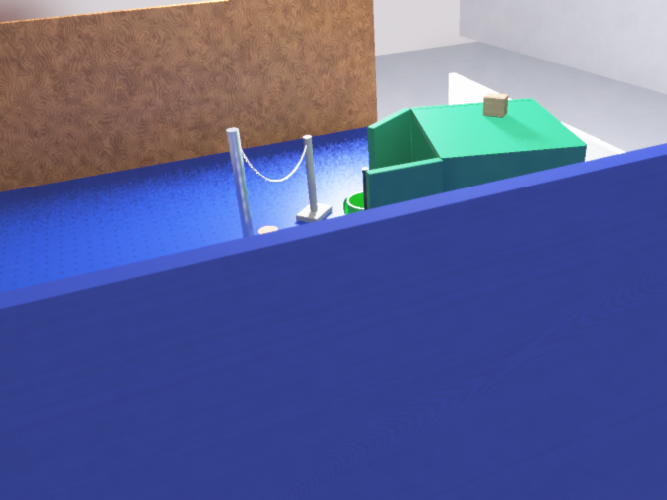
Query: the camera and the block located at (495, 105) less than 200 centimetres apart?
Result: Yes.
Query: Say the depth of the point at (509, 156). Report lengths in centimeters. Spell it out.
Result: One hundred centimetres.
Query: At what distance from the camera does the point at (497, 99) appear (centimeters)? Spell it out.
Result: One hundred twelve centimetres.
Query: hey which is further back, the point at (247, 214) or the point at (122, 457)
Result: The point at (247, 214).
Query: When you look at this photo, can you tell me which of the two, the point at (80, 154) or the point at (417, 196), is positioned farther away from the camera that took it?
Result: The point at (80, 154).
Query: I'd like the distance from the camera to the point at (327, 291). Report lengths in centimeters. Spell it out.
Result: Forty-eight centimetres.
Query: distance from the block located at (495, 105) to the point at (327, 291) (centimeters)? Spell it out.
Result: Seventy-six centimetres.
